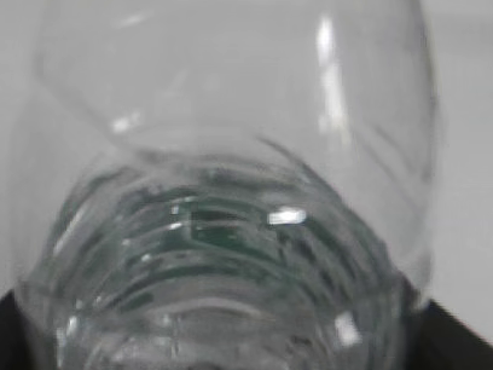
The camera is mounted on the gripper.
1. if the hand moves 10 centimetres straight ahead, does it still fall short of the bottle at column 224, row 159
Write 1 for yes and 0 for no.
1
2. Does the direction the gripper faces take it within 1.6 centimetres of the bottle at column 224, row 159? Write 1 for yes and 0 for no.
0
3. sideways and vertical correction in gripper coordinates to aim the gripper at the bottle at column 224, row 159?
right by 0.8 centimetres and down by 3.8 centimetres
